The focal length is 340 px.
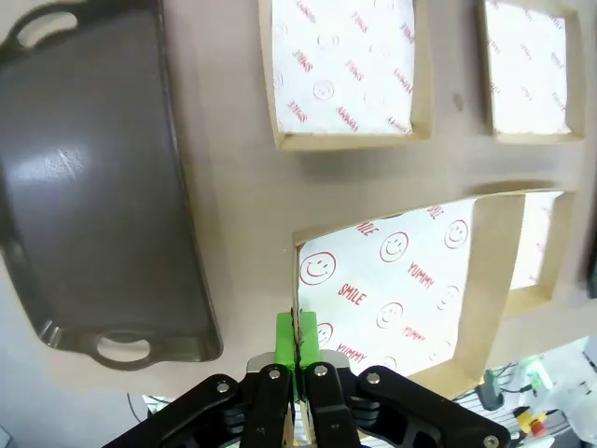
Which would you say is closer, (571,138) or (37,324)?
(571,138)

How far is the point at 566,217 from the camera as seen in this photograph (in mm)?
316

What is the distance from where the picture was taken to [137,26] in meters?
0.244

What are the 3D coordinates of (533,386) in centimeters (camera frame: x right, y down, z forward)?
(54.7, 36.9, 58.7)

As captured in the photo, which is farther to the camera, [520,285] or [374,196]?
[520,285]

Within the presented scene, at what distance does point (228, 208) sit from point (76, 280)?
0.220m

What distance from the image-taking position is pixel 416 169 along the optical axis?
29.9 centimetres

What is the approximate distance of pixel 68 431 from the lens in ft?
6.124

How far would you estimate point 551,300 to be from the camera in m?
0.328

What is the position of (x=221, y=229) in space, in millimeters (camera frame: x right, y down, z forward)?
(-74, 1, 321)

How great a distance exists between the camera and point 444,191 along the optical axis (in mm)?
307

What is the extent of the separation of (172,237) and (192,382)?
0.212 m

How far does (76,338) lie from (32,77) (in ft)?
1.090

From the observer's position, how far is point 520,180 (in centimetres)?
30.1

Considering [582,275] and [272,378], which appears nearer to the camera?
[272,378]

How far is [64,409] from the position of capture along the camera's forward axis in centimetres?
175.1

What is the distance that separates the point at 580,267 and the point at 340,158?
1.220 feet

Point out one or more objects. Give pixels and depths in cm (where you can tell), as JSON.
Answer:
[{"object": "brown tray", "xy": [92, 186], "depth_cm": 30.0}, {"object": "paper-lined cardboard box", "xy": [400, 284]}]
